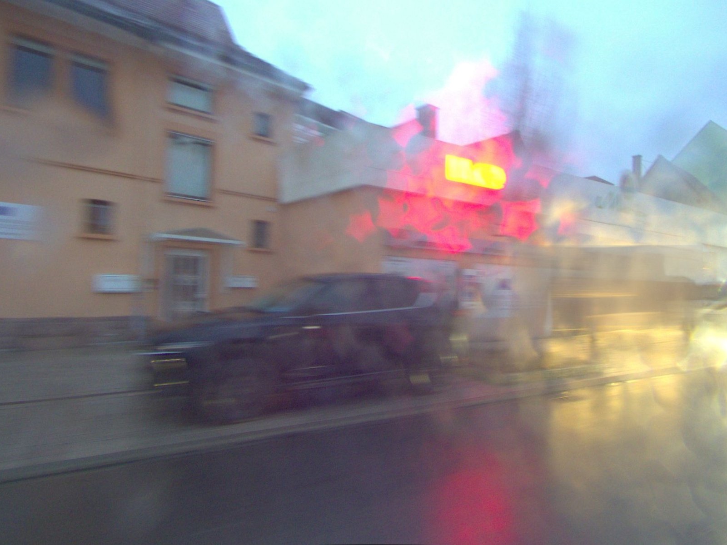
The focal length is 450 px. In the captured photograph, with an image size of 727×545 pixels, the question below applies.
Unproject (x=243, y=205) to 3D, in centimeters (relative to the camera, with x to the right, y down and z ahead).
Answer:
(-335, -180, 1261)

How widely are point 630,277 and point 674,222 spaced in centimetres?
291

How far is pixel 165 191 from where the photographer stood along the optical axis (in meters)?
11.2

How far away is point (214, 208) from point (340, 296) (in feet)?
24.2

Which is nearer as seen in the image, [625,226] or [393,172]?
[393,172]

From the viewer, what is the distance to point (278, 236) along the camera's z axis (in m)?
13.3

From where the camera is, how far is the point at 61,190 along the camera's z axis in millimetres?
9923

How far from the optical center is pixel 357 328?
566cm

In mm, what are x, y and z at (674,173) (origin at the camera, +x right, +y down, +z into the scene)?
(18307, -5589, 25842)

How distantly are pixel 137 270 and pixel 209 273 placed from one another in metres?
1.74

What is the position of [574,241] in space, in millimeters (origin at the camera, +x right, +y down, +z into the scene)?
(6242, -886, 13064)

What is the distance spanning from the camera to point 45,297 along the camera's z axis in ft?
32.0

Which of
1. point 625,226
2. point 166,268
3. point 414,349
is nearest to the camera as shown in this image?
point 414,349

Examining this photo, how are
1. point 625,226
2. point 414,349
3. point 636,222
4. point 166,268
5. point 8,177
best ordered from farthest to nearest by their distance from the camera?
point 636,222 → point 625,226 → point 166,268 → point 8,177 → point 414,349

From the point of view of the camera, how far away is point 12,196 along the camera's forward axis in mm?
9401

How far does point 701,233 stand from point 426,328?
63.3ft

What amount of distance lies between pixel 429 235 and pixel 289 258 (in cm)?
418

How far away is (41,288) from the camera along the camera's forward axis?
9704 millimetres

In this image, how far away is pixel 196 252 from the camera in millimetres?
11985

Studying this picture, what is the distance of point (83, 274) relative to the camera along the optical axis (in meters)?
10.2

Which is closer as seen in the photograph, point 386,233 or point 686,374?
point 386,233

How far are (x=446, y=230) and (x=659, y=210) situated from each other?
1109cm
